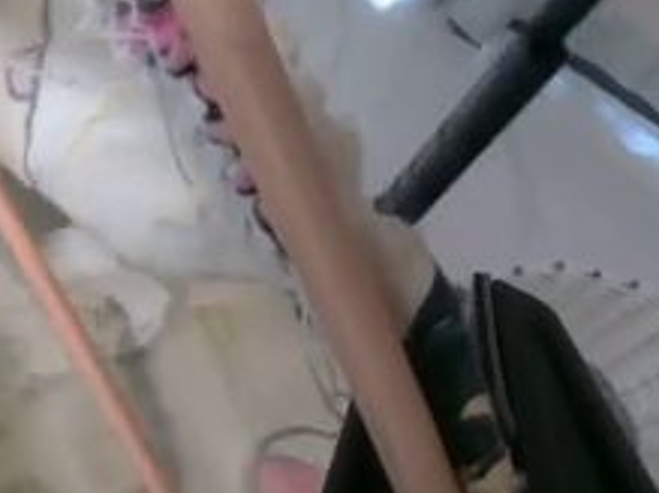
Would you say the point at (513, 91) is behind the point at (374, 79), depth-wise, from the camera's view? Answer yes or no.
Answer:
no
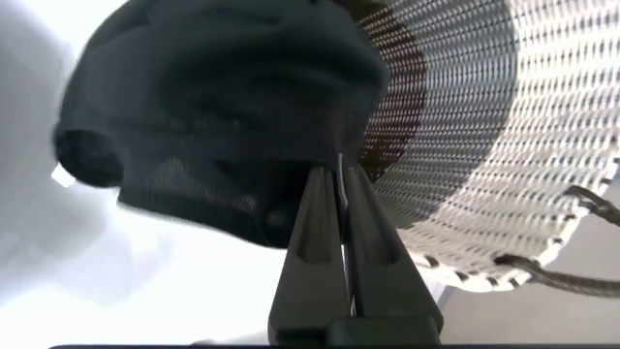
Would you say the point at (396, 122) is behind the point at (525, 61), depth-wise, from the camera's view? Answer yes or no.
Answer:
yes
